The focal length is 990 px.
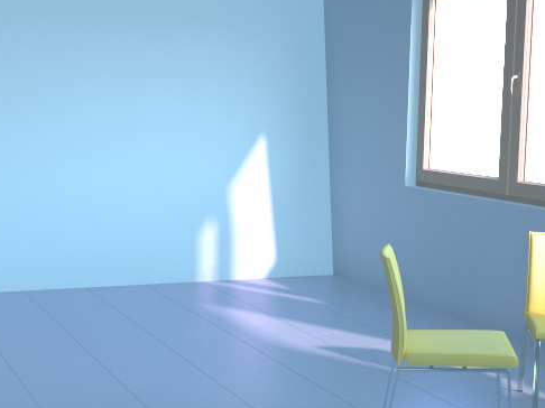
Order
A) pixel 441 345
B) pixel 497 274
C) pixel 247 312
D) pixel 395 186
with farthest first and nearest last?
pixel 395 186, pixel 247 312, pixel 497 274, pixel 441 345

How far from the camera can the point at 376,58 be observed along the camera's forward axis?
642cm

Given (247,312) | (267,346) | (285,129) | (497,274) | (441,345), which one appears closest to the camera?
(441,345)

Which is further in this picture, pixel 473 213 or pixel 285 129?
pixel 285 129

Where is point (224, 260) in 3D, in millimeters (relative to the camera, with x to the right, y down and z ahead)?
(-321, 384, 6731)

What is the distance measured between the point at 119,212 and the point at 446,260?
2.13 metres

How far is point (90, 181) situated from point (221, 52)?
1.26 m

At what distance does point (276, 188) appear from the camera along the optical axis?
6.88 metres

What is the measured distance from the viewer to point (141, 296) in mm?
6152

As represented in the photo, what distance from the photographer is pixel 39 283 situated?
6294mm

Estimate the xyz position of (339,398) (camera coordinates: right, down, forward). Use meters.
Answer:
(0.28, 0.81, 4.12)

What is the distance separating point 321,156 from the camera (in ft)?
23.1

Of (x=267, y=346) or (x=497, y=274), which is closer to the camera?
(x=267, y=346)

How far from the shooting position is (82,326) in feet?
17.5

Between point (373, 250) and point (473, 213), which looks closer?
point (473, 213)

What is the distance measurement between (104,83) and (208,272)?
1418 mm

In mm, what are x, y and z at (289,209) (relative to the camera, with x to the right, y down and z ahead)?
(122, 36, 6913)

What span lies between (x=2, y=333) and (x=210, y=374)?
4.32 ft

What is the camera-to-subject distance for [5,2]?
6.16 meters

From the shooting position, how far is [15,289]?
6245mm

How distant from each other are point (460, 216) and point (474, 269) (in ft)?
1.05

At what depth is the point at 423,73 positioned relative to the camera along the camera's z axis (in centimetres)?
602

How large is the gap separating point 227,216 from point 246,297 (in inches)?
29.5
